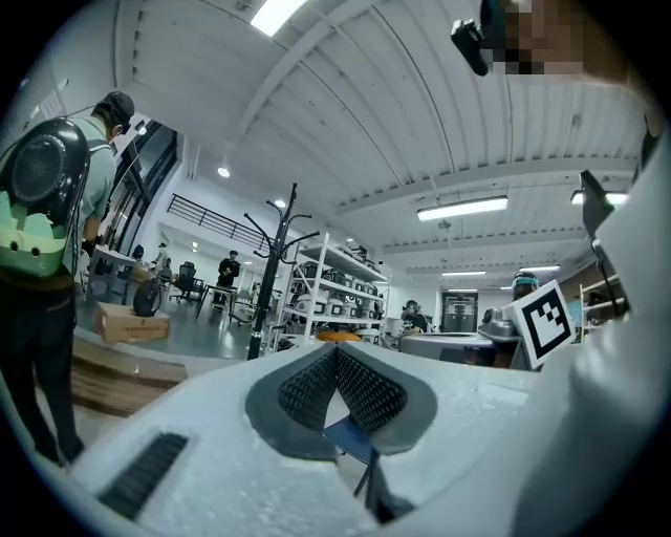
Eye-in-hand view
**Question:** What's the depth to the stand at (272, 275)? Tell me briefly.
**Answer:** 0.74 m from the camera.

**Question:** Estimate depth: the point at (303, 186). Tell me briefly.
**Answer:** Estimated at 2.38 m.

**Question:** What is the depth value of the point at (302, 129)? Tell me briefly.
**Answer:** Maybe 1.47 m.

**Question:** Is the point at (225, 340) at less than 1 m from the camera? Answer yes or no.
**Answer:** no

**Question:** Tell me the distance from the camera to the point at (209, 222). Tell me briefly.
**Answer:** Maybe 5.60 m.

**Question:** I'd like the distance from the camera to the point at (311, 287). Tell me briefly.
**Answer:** I'd estimate 1.96 m.

